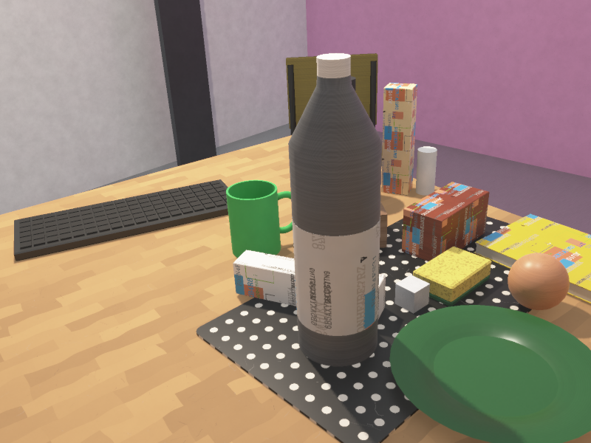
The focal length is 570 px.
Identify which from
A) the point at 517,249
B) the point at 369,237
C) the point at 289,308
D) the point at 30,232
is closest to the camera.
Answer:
the point at 369,237

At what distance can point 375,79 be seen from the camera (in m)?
2.646

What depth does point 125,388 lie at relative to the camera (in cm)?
59.1

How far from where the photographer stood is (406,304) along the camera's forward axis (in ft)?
2.249

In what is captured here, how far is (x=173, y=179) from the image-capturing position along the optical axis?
1119 mm

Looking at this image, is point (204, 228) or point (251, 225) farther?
point (204, 228)

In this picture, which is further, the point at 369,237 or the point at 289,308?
the point at 289,308

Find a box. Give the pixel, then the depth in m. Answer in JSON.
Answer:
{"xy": [444, 221], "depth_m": 0.751}

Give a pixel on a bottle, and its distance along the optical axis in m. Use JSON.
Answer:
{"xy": [336, 219], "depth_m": 0.527}

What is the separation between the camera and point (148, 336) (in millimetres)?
669

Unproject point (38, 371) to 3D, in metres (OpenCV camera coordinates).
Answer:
(-0.279, 0.163, 0.621)

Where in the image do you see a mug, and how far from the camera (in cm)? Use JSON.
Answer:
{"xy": [255, 217], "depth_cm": 78.7}

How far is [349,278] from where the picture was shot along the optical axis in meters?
0.556

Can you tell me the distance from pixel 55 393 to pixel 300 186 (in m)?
0.333

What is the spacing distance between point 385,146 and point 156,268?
43.4 cm

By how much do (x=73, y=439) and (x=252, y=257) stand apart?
292 mm

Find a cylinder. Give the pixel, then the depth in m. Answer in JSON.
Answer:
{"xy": [425, 170], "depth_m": 0.976}

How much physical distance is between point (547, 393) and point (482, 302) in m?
0.162

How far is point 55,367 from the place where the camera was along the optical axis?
62.7cm

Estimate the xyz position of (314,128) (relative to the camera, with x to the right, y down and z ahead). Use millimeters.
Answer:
(17, -82, 507)

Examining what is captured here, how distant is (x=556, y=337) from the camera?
2.005 feet
